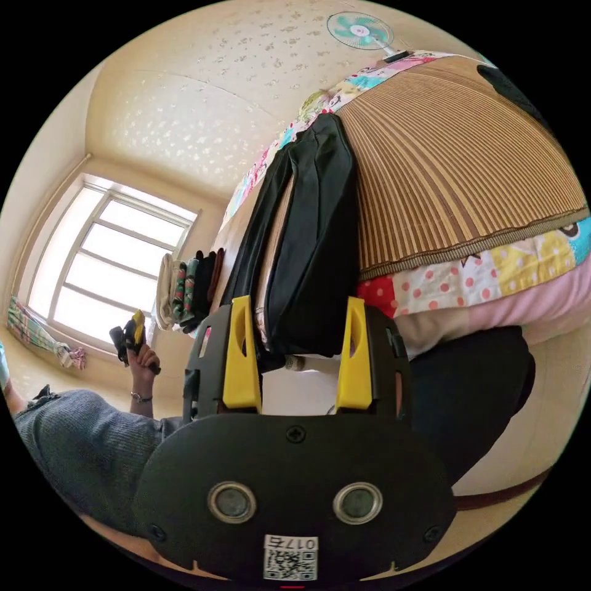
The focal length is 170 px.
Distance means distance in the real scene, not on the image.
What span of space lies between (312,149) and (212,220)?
6.170 feet

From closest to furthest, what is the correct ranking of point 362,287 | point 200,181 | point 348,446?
point 348,446 → point 362,287 → point 200,181

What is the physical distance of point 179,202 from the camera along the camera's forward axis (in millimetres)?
1658

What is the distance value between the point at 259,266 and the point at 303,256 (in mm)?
204

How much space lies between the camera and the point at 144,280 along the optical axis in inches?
58.06

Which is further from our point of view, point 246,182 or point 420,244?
point 246,182

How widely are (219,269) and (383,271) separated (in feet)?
2.918

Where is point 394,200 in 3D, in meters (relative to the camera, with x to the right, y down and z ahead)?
(0.134, -0.140, 0.193)

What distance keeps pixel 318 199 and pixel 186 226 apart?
2257 mm

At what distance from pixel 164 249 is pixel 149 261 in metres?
0.231

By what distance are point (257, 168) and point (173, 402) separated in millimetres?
2389

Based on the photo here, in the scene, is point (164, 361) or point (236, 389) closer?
point (236, 389)

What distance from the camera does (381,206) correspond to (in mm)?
208

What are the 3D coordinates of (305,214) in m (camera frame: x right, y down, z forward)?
(0.018, -0.183, 0.336)

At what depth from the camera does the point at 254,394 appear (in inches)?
2.43

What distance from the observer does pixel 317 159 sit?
37.8 cm

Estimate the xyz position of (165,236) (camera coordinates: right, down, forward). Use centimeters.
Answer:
(-162.7, -81.7, 169.8)

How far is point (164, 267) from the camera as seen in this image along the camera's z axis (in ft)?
2.370

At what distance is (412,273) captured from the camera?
0.522 feet

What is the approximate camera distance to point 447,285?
12.9 cm

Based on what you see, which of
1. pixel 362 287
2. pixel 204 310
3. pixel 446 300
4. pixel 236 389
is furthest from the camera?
pixel 204 310

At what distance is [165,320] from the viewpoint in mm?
668
